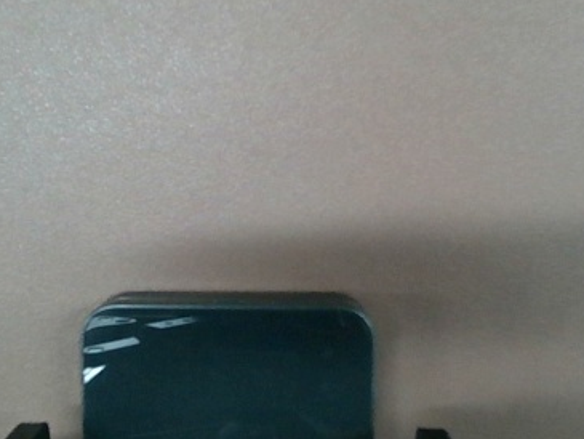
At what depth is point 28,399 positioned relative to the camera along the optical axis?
164 mm

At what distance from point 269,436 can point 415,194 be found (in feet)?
0.233

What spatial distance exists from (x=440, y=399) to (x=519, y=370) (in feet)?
0.073

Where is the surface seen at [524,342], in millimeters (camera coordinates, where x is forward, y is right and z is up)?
(165, 61, -32)

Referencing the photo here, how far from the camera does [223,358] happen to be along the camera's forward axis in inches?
5.86

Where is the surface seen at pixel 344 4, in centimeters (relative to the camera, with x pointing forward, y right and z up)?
(15.9, 1.4, 5.5)

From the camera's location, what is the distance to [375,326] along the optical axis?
0.539ft

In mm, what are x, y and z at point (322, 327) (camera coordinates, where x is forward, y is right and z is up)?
(149, 7, -26)

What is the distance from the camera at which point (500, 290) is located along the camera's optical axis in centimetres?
16.4

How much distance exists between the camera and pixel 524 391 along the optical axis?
0.544ft

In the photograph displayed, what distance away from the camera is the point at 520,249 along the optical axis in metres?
0.164

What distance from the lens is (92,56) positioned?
0.159 m

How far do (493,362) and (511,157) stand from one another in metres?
0.054

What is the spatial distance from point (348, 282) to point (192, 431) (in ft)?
0.177

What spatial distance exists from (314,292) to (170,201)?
0.045 m

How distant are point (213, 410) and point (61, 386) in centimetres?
4.5

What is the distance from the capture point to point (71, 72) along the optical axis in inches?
6.27

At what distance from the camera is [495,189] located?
0.163m
